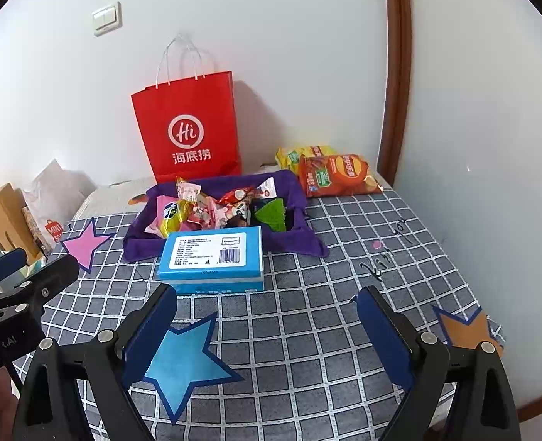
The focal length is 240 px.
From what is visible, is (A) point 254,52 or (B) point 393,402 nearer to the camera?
(B) point 393,402

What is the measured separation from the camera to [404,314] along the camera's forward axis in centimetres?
29.4

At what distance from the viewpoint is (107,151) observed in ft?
1.910

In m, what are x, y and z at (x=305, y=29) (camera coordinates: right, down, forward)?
(0.092, -0.497, 0.466)

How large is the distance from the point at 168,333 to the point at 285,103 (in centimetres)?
60.1

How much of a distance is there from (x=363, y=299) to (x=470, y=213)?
20.86 inches

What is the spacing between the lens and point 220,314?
0.323 m

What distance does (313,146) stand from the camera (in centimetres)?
62.3

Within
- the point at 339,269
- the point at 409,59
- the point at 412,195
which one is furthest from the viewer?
the point at 412,195

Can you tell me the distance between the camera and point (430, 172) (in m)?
0.542

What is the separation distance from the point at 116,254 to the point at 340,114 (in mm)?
688

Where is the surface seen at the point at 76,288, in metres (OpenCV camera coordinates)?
(-0.384, 0.134, 0.337)

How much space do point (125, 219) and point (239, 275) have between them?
0.357 m

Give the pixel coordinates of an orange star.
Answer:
(467, 329)

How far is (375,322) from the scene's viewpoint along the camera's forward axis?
9.0cm

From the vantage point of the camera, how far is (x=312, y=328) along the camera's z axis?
296mm

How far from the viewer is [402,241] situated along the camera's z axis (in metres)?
0.414

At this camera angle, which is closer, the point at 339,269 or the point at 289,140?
the point at 339,269
